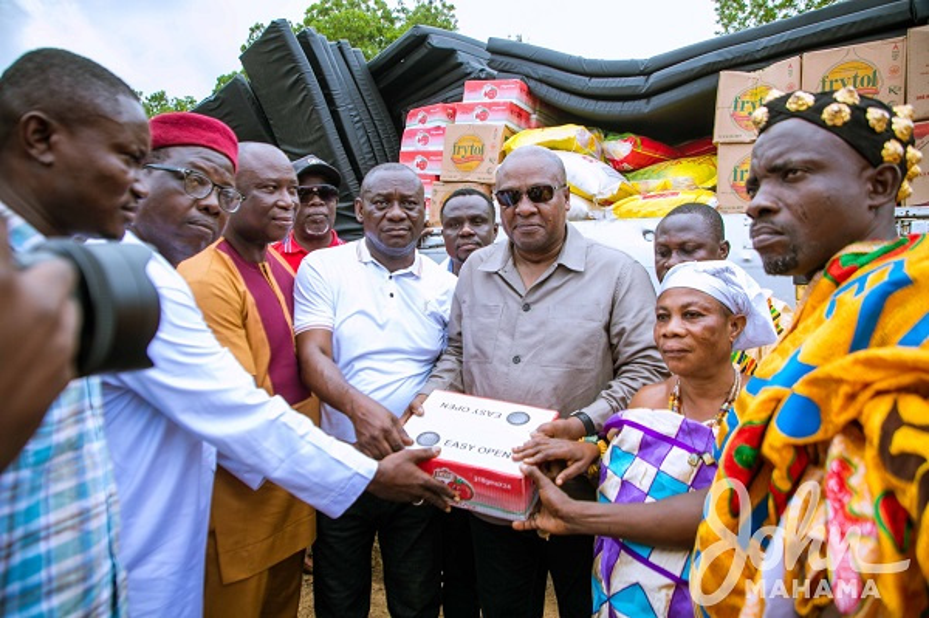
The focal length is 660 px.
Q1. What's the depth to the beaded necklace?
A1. I'd say 112.1 cm.

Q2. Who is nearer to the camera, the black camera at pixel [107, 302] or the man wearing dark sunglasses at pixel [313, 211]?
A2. The black camera is the nearer one.

